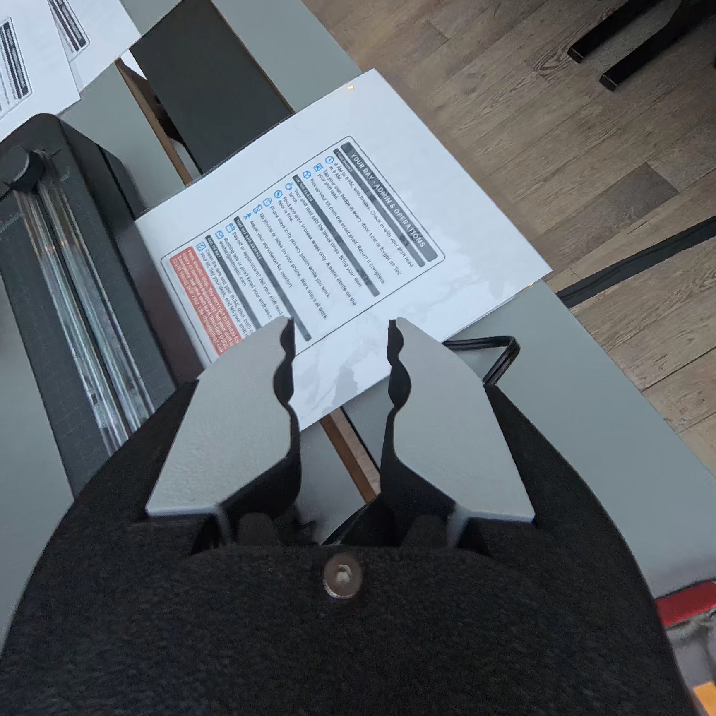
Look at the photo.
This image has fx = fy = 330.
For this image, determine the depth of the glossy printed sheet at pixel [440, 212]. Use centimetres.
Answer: 24.1 centimetres.
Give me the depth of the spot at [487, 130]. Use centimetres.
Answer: Close to 142.9 centimetres.
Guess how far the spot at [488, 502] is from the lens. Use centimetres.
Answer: It's roughly 6.7 centimetres from the lens.
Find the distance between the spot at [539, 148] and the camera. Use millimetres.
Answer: It's about 1378 millimetres away.
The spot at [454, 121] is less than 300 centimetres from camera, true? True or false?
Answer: True
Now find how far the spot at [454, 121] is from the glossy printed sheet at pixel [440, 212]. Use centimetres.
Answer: The distance is about 159.1 centimetres.
